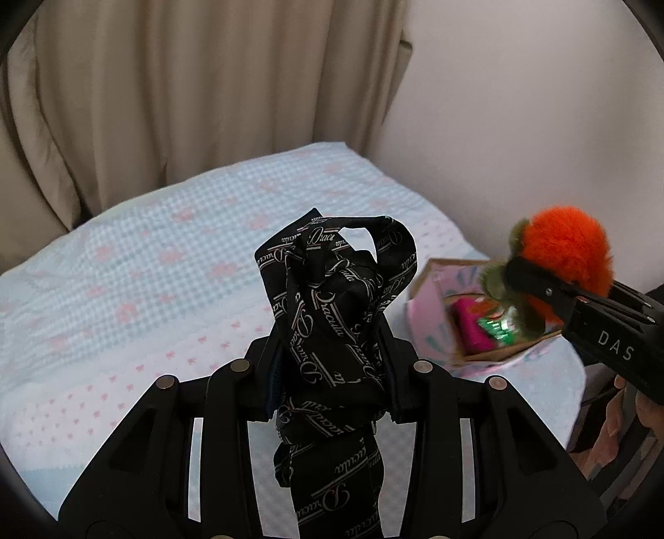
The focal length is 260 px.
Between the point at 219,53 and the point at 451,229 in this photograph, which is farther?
the point at 451,229

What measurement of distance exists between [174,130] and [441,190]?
0.788 metres

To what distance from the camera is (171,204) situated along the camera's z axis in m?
0.499

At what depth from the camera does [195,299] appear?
1.327 feet

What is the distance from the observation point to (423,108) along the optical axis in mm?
665

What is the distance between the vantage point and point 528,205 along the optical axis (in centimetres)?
50.7

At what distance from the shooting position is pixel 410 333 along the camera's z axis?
0.414 metres

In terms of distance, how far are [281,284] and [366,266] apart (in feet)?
0.124

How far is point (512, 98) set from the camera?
1.397 feet

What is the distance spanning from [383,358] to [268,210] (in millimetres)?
504

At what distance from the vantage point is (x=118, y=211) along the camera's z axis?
474 mm

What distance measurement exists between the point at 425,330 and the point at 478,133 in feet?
1.814

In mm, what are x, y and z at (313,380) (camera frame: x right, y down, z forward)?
(-7, 46, 88)

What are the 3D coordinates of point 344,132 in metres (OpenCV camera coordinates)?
(0.045, -0.425, 0.795)

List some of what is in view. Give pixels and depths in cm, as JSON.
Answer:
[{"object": "black printed scarf", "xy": [336, 315], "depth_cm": 9.9}, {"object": "bed", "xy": [125, 265], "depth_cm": 40.1}]

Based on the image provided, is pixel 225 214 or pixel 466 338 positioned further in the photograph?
pixel 225 214

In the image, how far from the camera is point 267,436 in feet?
0.924

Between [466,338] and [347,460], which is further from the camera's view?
[466,338]
